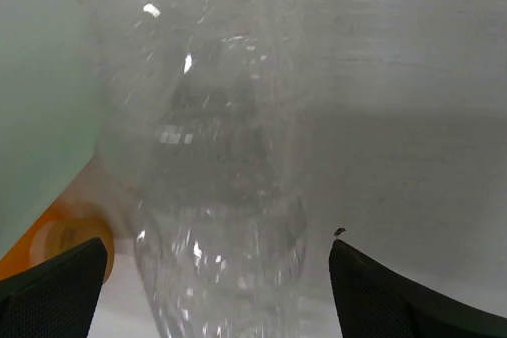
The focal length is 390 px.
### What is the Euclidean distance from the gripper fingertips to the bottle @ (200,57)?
The Euclidean distance from the gripper fingertips to the bottle @ (200,57) is 0.069 meters.

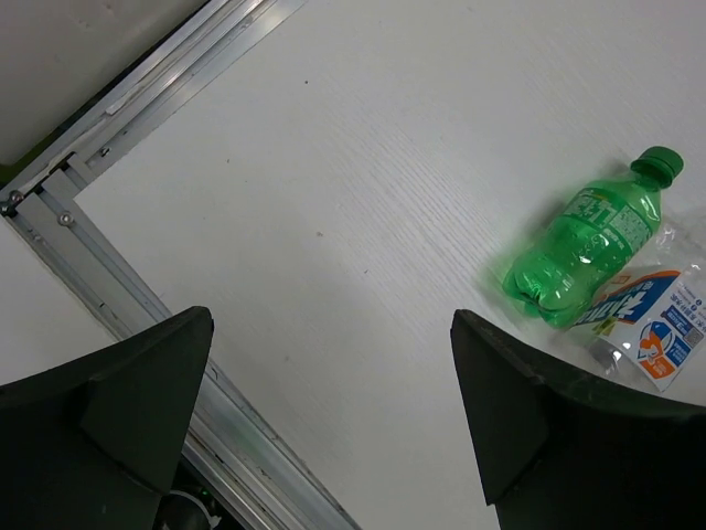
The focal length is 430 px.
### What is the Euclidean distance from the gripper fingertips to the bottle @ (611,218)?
The Euclidean distance from the gripper fingertips to the bottle @ (611,218) is 0.253 meters.

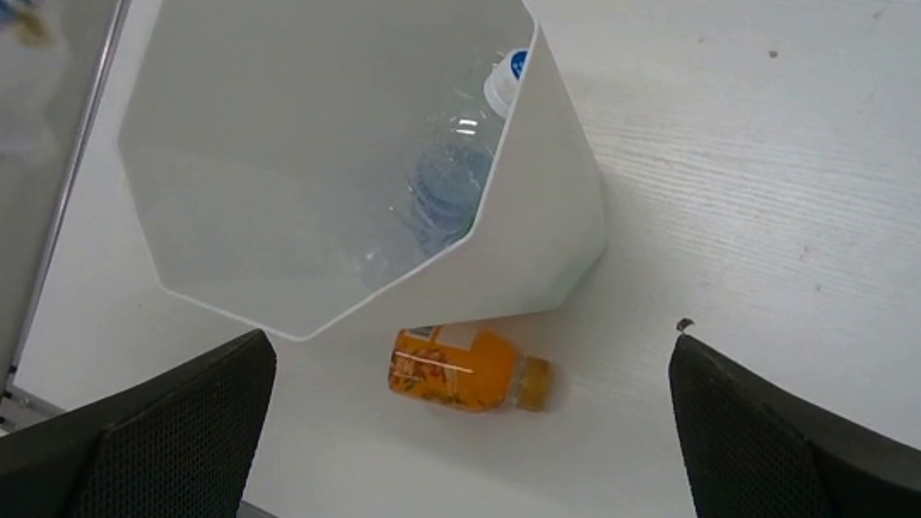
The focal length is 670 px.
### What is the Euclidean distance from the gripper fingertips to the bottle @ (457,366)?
The Euclidean distance from the gripper fingertips to the bottle @ (457,366) is 0.349 meters.

